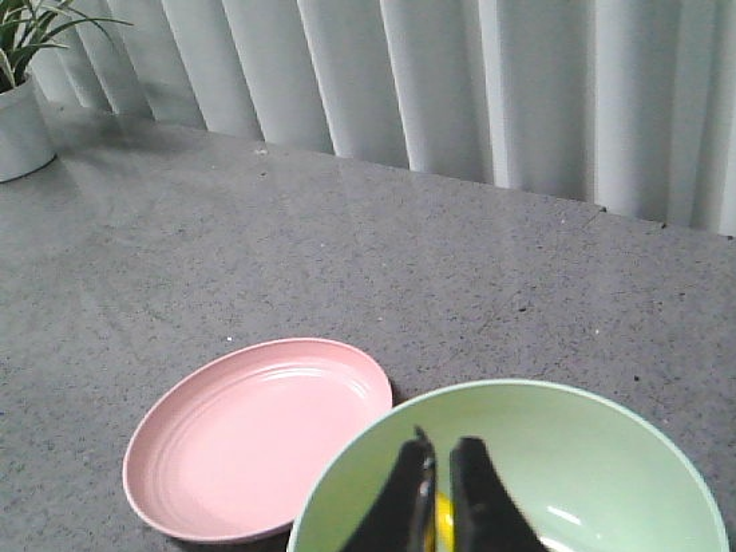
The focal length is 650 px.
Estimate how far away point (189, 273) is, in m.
0.742
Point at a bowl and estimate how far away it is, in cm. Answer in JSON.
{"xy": [589, 456], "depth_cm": 36.2}
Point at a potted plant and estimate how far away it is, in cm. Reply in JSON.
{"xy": [22, 107], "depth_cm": 107.1}
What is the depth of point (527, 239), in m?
0.687
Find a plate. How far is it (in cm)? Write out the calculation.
Position in the image: (254, 436)
Edge pixels: (163, 532), (329, 340)
Size in pixels = sqrt((329 - 163)^2 + (532 - 340)^2) = 254 px
Actual size ≈ 18.8 cm
Distance from the camera = focal length * actual size / size in pixels = 650 * 18.8 / 254 = 48.1 cm
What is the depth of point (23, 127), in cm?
108.1
